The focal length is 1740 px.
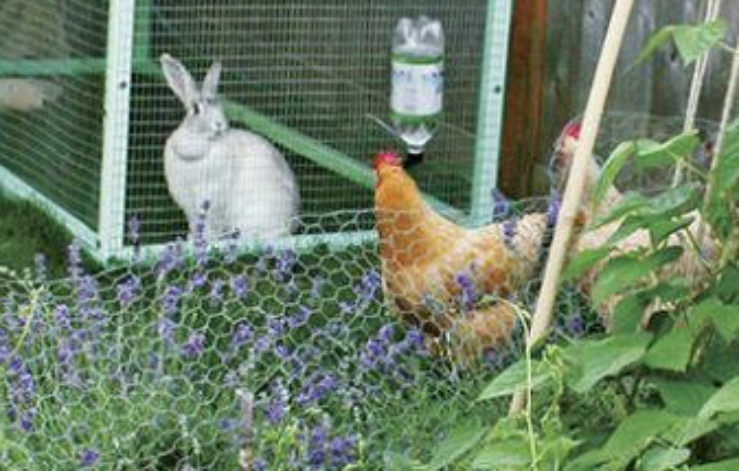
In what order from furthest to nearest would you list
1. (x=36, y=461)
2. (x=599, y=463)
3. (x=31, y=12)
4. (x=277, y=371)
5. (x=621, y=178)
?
(x=31, y=12) → (x=621, y=178) → (x=277, y=371) → (x=36, y=461) → (x=599, y=463)

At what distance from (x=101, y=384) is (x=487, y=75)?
1830 millimetres

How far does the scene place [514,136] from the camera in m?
4.97

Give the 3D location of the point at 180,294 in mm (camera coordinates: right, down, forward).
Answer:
(-367, 115, 3449)

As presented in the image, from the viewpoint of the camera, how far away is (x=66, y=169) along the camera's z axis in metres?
5.10

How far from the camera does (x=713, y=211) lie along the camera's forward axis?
2.48 metres

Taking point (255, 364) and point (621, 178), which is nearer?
point (255, 364)

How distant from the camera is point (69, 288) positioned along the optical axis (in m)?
4.04

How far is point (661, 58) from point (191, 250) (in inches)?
53.0

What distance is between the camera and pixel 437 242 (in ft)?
12.3

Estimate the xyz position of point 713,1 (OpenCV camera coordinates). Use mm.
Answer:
(547, -373, 2730)

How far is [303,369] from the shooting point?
3.25 meters

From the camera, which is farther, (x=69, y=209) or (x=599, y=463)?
(x=69, y=209)

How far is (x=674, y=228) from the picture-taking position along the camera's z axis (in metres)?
2.48

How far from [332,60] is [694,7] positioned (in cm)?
103

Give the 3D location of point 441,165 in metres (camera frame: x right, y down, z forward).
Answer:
(0.20, -0.19, 4.77)

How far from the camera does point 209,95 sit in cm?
454

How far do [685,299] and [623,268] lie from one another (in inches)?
4.5

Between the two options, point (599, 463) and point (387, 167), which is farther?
point (387, 167)

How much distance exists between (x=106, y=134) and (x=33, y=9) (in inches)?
82.2

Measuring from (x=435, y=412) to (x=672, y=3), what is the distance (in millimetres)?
1608

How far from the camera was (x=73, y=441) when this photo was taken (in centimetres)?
307

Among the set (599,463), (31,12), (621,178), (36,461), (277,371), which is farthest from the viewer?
(31,12)
